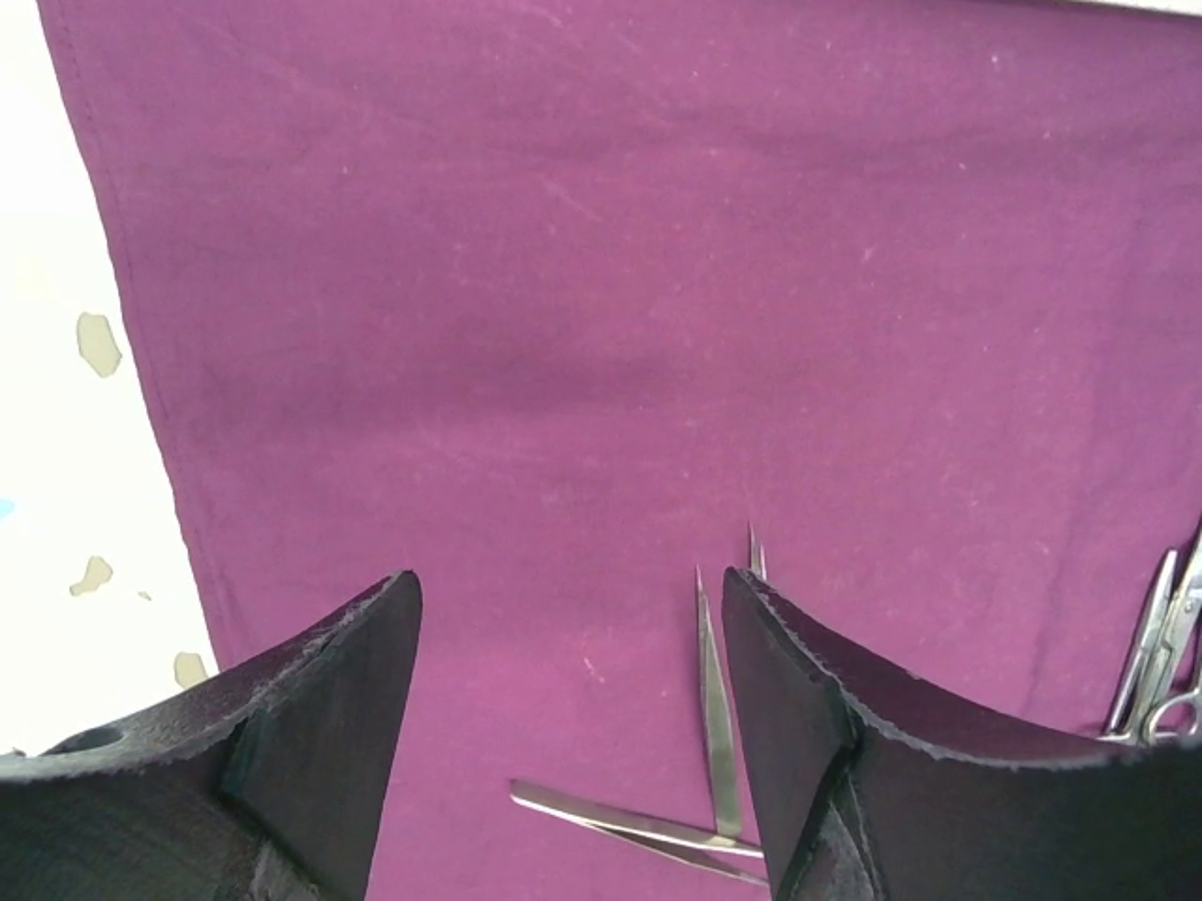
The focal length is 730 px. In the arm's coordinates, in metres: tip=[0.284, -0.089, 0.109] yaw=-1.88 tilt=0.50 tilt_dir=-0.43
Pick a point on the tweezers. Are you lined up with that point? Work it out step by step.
Tweezers: at (716, 714)
Where the gripper would land: (564, 433)
Error right in the image ≈ 0.055 m
Error up in the image ≈ -0.114 m
Image right, in the arm's axes = (cos(yaw), sin(yaw)) = (cos(-1.88), sin(-1.88)) = (-0.304, -0.953)
Image up, in the arm's axes = (-sin(yaw), cos(yaw)) = (0.953, -0.304)
Move = error right × image right + error up × image up = 0.055 × (-0.304, -0.953) + (-0.114) × (0.953, -0.304) = (-0.125, -0.018) m
Goal = tip + move = (0.284, -0.089) + (-0.125, -0.018) = (0.159, -0.107) m
Distance to move = √((-0.125)² + (-0.018)²) = 0.126 m
Lined up (within 0.02 m)? 0.126 ≥ 0.02, so no
